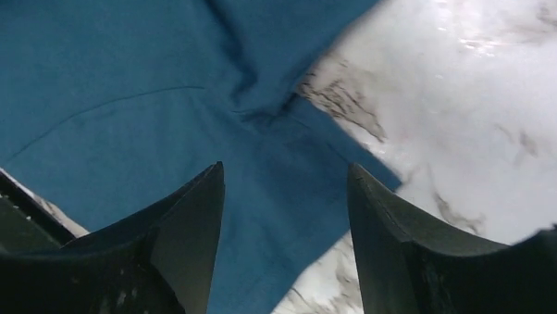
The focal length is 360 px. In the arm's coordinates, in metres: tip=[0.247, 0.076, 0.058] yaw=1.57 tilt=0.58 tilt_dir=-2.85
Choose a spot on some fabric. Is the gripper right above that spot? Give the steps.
Fabric: at (165, 25)
Spot straight below the gripper: (301, 141)
Gap right in the picture ≈ -0.068 m
Gap up in the picture ≈ 0.057 m
Picture right, in the arm's axes = (cos(yaw), sin(yaw)) = (cos(1.57), sin(1.57)) = (0.001, 1.000)
Picture up, in the arm's axes = (-sin(yaw), cos(yaw)) = (-1.000, 0.001)
Move = gap right * picture right + gap up * picture up = -0.068 * (0.001, 1.000) + 0.057 * (-1.000, 0.001) = (-0.057, -0.068) m
Target = tip + move = (0.247, 0.076) + (-0.057, -0.068) = (0.190, 0.008) m
Distance to move = sqrt((-0.057)^2 + (-0.068)^2) = 0.089 m
Lined up (within 0.02 m)? 0.089 >= 0.02, so no
